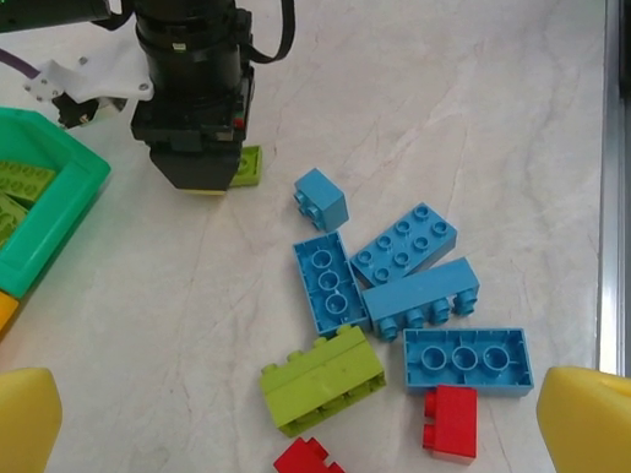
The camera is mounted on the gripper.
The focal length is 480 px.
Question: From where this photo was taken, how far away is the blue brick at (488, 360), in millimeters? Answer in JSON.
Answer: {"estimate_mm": 259}

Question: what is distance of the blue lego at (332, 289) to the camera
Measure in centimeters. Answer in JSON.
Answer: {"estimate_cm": 29.3}

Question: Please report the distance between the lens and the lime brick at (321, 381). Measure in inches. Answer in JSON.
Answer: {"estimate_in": 10.1}

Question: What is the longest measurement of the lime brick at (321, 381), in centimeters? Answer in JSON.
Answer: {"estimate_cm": 6.2}

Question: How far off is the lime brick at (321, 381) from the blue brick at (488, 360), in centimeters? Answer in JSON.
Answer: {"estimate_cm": 9.1}

